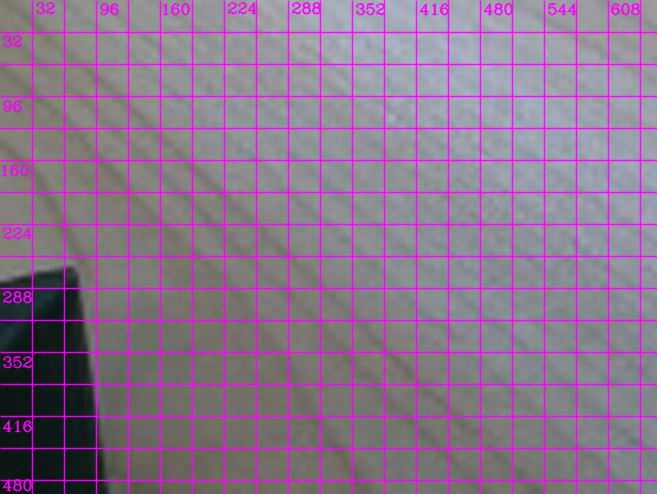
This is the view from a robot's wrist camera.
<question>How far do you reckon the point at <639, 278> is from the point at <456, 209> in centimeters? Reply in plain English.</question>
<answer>Somewhere around 2.1 cm.</answer>
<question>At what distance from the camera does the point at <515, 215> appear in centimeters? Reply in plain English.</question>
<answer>Roughly 11.4 cm from the viewpoint.</answer>
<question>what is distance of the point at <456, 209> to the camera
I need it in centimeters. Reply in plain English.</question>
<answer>The point at <456, 209> sits about 11.6 cm away.</answer>
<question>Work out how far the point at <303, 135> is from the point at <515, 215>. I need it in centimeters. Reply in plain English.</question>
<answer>About 2.6 cm, straight-line.</answer>
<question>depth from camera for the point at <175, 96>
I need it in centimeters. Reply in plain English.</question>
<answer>Around 12.8 cm.</answer>
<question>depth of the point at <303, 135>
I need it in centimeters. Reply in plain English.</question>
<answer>12.3 cm from the camera.</answer>
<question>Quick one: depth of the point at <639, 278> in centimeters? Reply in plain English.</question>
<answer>Maybe 10.9 cm.</answer>
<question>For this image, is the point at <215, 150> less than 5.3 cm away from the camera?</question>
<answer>no</answer>
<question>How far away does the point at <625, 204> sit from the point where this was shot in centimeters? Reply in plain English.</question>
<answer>Depth: 11.3 cm.</answer>
